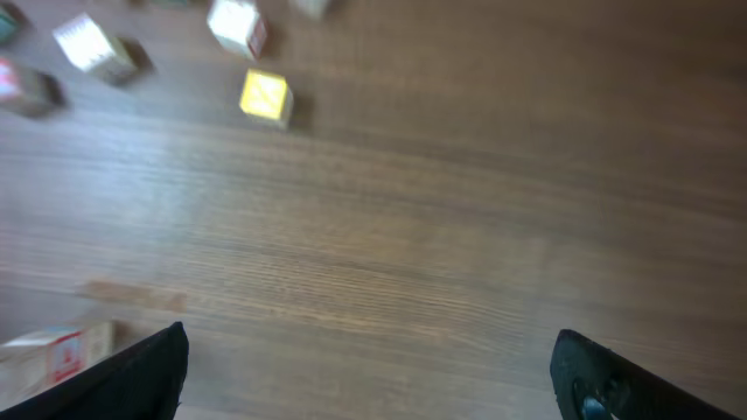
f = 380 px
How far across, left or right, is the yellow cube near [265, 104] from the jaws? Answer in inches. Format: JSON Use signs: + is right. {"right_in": -3.2}
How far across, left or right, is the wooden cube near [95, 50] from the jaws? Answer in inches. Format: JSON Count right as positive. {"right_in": -8.5}
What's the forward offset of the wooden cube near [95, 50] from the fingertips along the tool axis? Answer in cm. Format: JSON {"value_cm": 24.2}
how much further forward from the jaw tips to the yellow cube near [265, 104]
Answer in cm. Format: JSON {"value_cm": 22.6}
